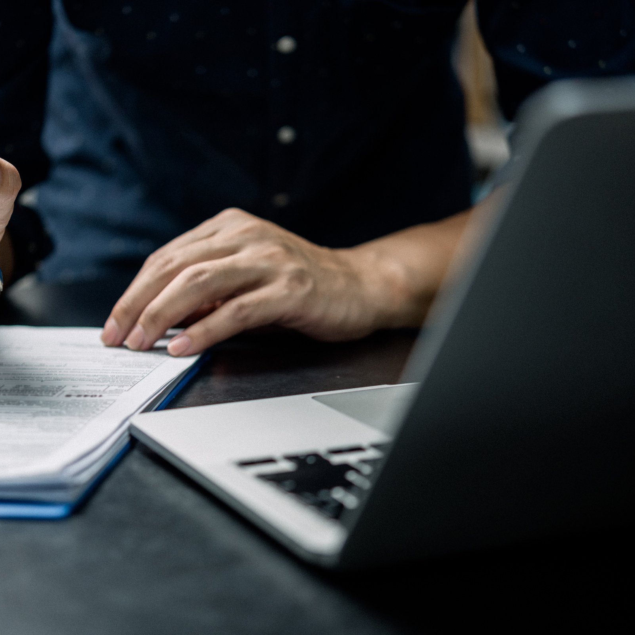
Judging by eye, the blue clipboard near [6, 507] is 51.6 cm from the camera.
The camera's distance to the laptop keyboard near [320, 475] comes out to 50.9 cm.
